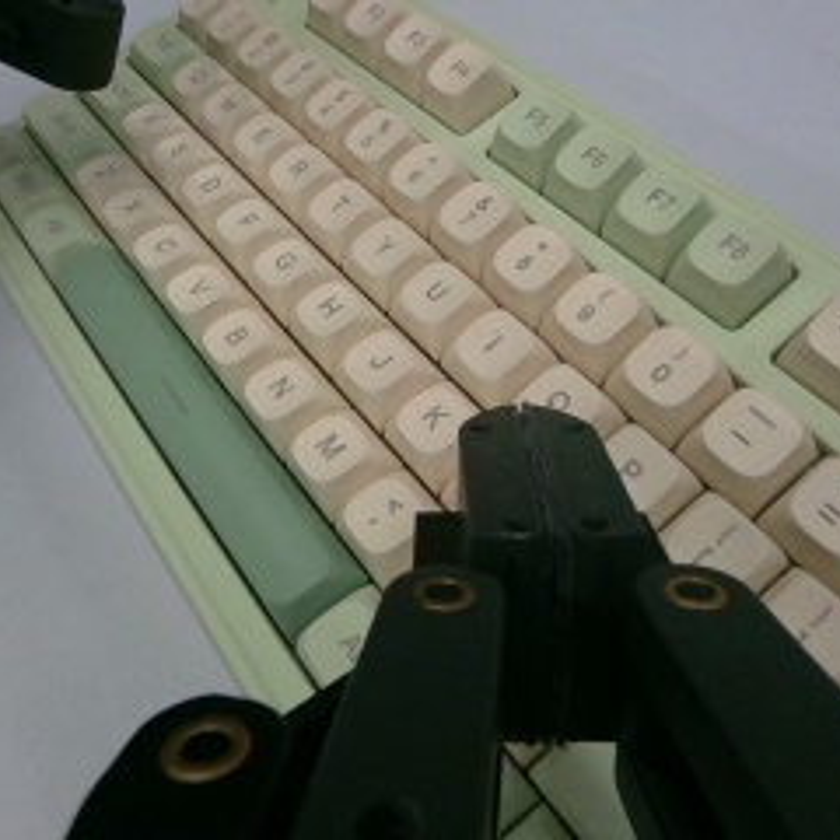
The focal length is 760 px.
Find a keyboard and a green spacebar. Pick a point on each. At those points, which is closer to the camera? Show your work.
Keyboard: pixel (334, 239), depth ≈ 18.0 cm
Green spacebar: pixel (271, 530), depth ≈ 14.3 cm
Depths: 14.3 < 18.0
Closer to the camera: green spacebar
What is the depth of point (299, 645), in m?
0.133
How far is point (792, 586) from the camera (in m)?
0.121
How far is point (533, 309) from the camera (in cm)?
15.8
